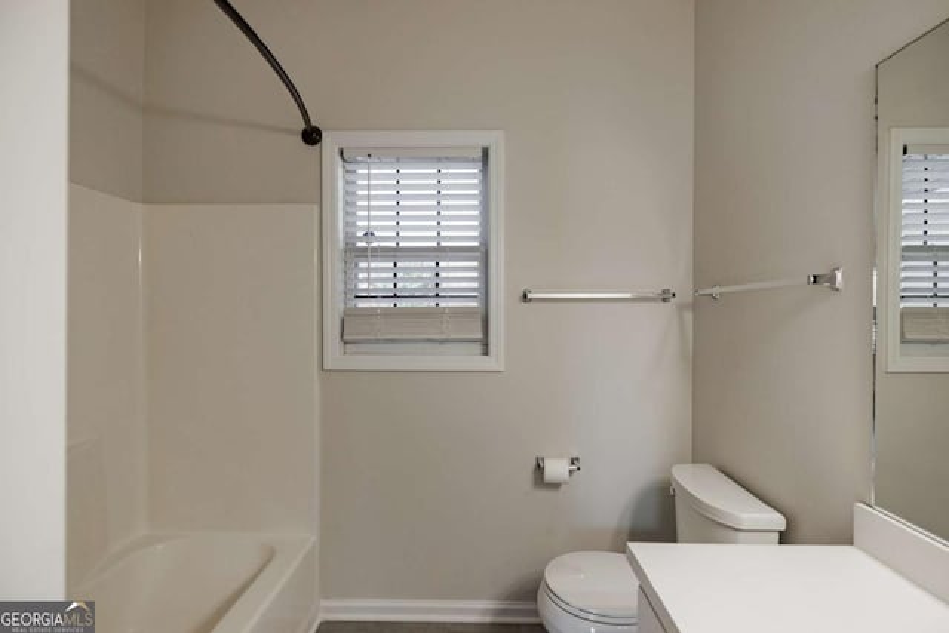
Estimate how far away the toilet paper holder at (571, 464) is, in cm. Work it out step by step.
Edges: (535, 465), (580, 465)
True size: about 18.9 cm
Size in pixels = 580 - 535 = 45 px
Focal length: about 440 px
Depth = focal length * true size / size in pixels = 440 * 18.9 / 45 = 184.8 cm
